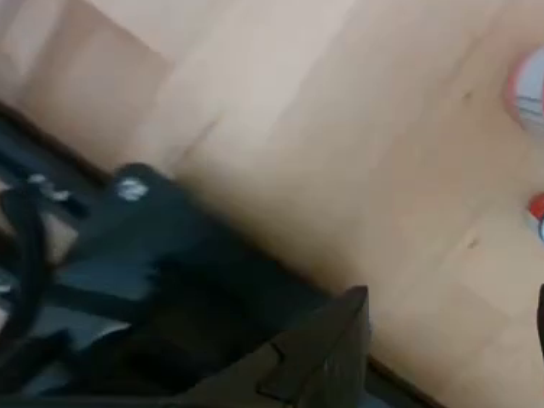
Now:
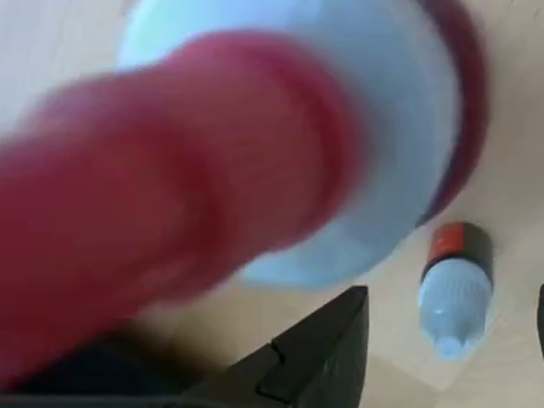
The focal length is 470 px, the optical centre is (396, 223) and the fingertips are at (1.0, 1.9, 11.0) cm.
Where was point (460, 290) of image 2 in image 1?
out of view
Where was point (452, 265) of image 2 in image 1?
out of view
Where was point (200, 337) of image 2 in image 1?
[335, 267]
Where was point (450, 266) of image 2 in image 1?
out of view
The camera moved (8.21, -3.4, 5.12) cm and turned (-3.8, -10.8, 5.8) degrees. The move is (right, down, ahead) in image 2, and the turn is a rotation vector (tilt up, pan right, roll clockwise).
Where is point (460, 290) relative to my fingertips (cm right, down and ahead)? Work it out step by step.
Match in image 1: out of view, so can't triangulate
Depth by eye ≈ 10.5 cm
Right of the camera = (x − centre x) × depth / focal length = (460 − 396) × 10.5 / 470 = 1.4 cm
Down from the camera = (y − centre y) × depth / focal length = (290 − 223) × 10.5 / 470 = 1.5 cm
Offset = (right, down, depth) − fingertips = (1.4, 1.5, 10.5) − (1.0, 1.9, 11.0) = (0.4, -0.4, -0.5) cm
Between the fingers? yes
